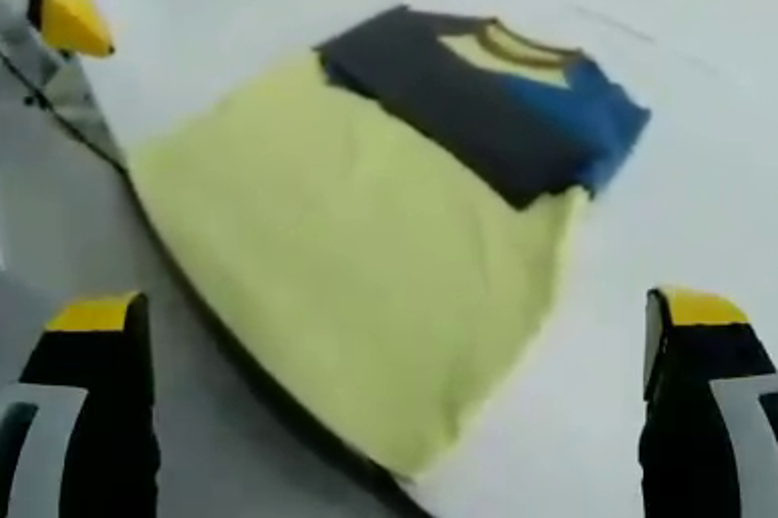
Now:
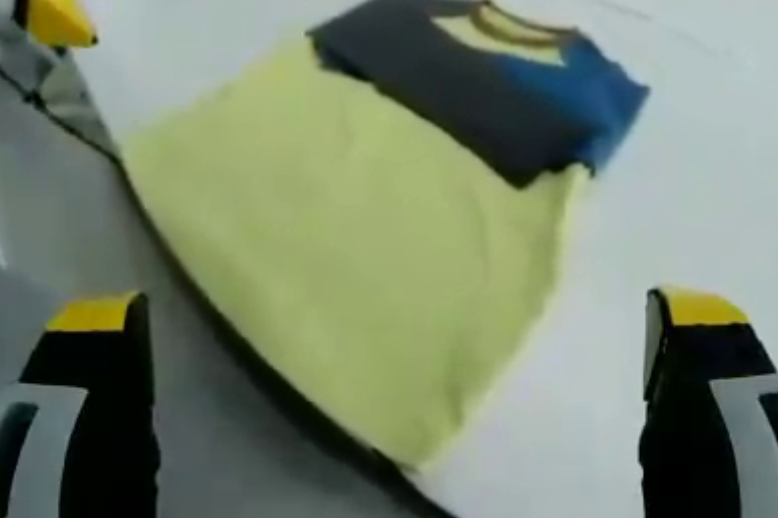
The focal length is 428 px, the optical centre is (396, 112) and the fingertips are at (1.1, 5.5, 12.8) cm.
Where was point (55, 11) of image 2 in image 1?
[69, 15]
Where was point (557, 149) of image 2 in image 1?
[559, 171]
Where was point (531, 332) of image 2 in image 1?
[528, 347]
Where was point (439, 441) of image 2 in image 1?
[434, 452]
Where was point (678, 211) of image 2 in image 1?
[676, 233]
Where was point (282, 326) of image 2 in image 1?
[283, 333]
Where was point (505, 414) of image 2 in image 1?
[503, 423]
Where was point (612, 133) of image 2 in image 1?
[613, 156]
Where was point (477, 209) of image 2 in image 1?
[478, 229]
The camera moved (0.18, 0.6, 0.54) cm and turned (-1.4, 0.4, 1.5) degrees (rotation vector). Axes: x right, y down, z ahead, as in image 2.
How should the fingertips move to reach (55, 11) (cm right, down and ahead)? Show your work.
Same point in image 1: (69, 15)
Lens distortion: too large to triangulate
Estimated depth ≈ 13.9 cm
Right of the camera ≈ -14.9 cm
Down from the camera ≈ -4.4 cm
Offset = (right, down, depth) - fingertips = (-14.9, -4.4, 13.9) - (1.1, 5.5, 12.8) = (-16.0, -9.9, 1.1) cm
Would closing now pinch that exact spot? no
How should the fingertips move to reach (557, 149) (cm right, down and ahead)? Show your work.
Same point in image 1: (559, 171)
Lens distortion: small
Without the rotation = (559, 171) rotated by (1.4, -0.4, -1.5) degrees = (556, 156)
Disparity in y = 156 - 149 = 7 px, too small to triangulate
Estimated depth ≈ 31.9 cm
Right of the camera ≈ 12.7 cm
Down from the camera ≈ 3.0 cm
Offset = (right, down, depth) - fingertips = (12.7, 3.0, 31.9) - (1.1, 5.5, 12.8) = (11.6, -2.5, 19.1) cm
Would closing now pinch that exact spot? no
